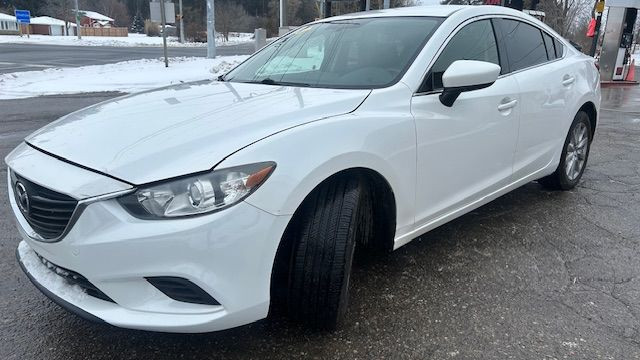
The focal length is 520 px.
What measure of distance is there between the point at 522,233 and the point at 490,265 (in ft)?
2.22

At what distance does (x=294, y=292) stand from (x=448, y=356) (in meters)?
0.77

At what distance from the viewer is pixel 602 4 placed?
633 inches

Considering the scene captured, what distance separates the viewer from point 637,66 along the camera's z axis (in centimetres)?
3050

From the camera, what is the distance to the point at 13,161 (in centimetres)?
247

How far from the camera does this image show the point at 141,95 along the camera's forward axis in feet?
10.3

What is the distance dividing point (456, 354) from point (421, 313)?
0.36m

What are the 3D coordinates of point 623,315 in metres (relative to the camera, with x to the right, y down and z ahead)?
(1.60, 0.72, 2.72)

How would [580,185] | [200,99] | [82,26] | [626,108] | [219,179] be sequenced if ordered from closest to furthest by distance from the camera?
[219,179]
[200,99]
[580,185]
[626,108]
[82,26]

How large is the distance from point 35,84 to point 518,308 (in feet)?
46.4

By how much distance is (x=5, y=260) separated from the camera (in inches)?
129

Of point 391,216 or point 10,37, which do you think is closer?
point 391,216

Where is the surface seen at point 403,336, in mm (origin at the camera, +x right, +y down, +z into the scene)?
(407, 763, 2510)

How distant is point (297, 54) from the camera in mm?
3604

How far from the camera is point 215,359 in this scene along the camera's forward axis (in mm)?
2320

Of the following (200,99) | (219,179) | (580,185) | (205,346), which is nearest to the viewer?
(219,179)

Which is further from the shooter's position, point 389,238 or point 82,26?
point 82,26

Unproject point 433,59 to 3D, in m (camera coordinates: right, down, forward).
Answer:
(0.67, -0.71, 3.02)

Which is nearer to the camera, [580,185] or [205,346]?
[205,346]

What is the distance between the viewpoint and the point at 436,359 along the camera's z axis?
235 centimetres

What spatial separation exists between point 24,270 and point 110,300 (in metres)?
0.61

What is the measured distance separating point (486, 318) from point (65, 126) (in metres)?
2.38

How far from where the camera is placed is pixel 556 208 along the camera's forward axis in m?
4.32
